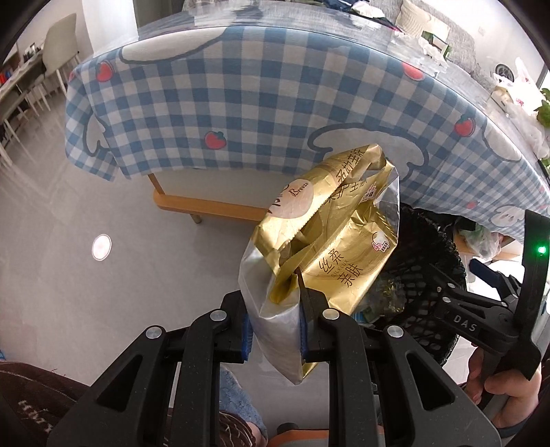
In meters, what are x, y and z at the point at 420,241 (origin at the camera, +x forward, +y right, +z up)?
(0.305, 0.257, -0.027)

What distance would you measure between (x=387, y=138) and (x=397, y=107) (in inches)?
1.37

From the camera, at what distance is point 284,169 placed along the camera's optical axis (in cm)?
22.7

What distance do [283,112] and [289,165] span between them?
0.225 ft

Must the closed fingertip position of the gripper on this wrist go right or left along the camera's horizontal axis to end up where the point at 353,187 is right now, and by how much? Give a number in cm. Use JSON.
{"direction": "right", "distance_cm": 5.2}

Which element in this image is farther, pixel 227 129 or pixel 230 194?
pixel 230 194

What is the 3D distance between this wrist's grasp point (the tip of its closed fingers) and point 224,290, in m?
0.383

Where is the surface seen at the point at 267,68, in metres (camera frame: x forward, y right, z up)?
(0.123, -0.004, 0.114)

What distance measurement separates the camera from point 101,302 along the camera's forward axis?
1.383ft

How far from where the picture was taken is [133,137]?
18.0cm

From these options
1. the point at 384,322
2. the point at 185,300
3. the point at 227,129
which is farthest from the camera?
the point at 185,300

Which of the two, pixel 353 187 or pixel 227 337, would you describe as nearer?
pixel 227 337

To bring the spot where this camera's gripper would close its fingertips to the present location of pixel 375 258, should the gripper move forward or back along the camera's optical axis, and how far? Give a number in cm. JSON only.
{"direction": "forward", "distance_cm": 2.2}

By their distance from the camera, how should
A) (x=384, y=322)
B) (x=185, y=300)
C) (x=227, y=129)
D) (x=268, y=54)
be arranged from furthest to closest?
(x=185, y=300) > (x=384, y=322) > (x=227, y=129) > (x=268, y=54)

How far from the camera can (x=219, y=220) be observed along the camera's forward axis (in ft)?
1.791

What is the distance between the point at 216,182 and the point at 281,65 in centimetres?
22.5

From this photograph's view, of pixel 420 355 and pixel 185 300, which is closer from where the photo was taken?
pixel 420 355

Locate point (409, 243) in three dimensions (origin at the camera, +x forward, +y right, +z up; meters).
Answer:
(0.322, 0.246, -0.032)

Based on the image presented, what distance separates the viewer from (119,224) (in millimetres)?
524

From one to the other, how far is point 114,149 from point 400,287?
1.727 ft

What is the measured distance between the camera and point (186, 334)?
0.068 meters

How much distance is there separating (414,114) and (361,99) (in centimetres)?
5.1

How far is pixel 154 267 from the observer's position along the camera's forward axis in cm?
48.5

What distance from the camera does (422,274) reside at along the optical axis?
317mm

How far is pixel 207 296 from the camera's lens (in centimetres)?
46.6

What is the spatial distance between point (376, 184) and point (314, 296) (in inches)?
4.30

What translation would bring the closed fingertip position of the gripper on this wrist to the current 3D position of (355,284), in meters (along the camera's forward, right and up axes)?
(0.004, 0.057, -0.005)
